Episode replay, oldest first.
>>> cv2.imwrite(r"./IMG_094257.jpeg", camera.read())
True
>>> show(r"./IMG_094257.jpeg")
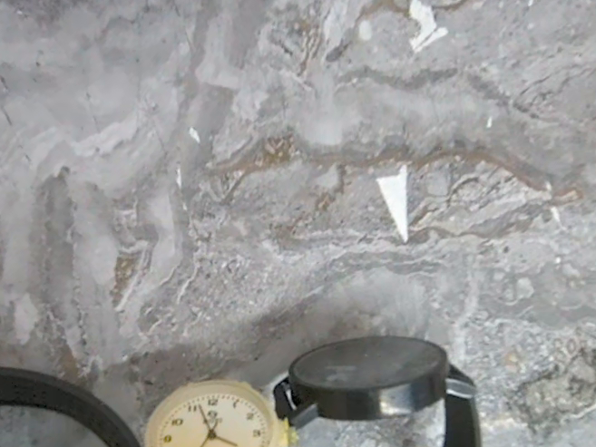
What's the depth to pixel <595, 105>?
The range from the camera to pixel <595, 105> is 21.1 centimetres.

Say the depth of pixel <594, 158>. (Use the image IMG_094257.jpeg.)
Measured from the camera, pixel <594, 158> is 20.9 centimetres away.

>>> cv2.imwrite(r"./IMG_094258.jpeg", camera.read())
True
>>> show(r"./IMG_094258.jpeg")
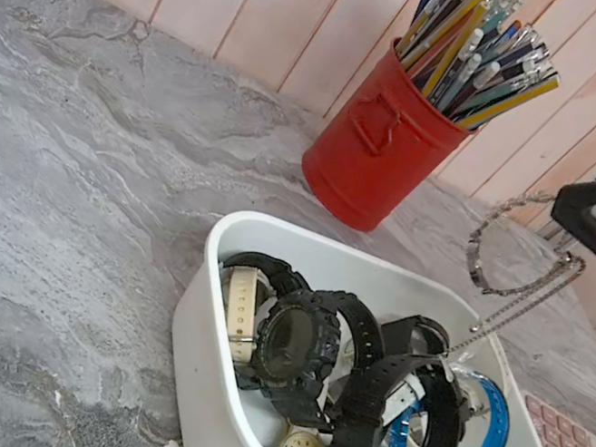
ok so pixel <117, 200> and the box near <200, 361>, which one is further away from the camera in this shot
Of pixel <117, 200> and the box near <200, 361>, the one farther from the camera is pixel <117, 200>.

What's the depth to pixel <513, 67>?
The distance between the lens and pixel <513, 67> is 46.5 centimetres.

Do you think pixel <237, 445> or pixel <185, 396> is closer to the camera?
Of pixel <185, 396> and pixel <237, 445>, the one nearer the lens is pixel <237, 445>.

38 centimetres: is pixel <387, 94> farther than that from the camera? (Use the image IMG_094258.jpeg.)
yes

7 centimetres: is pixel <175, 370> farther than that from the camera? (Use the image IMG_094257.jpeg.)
yes

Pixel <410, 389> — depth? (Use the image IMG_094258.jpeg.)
Looking through the camera, pixel <410, 389> is about 32.6 centimetres away.

